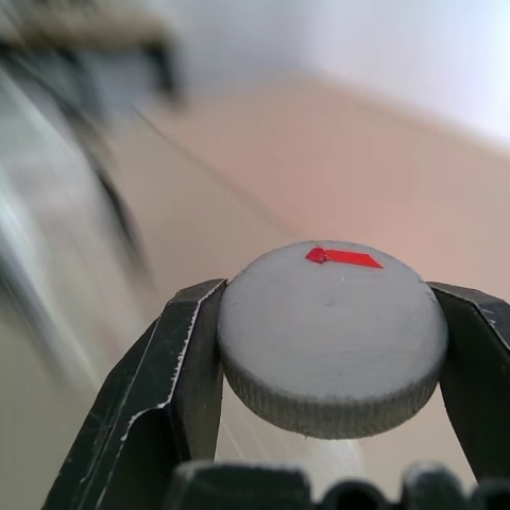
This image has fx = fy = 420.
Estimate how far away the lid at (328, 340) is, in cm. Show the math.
Physical span ≈ 4.4 cm
Edge pixels: (219, 340), (446, 340)
Span in the image = 446 − 219 = 227 px
Depth = focal length × physical span ÷ span in the image = 420 × 4.4 ÷ 227 = 8.1 cm
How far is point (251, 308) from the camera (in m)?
0.088
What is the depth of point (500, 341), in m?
0.067
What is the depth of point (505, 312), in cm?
7.5
